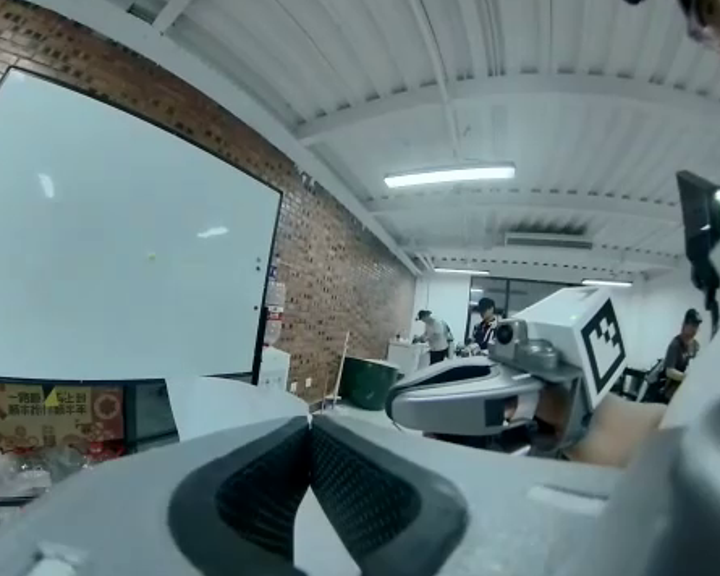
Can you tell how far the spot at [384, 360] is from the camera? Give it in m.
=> 4.752 m
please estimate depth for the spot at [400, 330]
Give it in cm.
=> 561.3 cm
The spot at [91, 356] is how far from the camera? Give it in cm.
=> 42.7 cm
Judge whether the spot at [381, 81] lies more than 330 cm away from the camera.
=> no
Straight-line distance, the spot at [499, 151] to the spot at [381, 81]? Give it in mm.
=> 1379 mm
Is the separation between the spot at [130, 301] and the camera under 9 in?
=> no
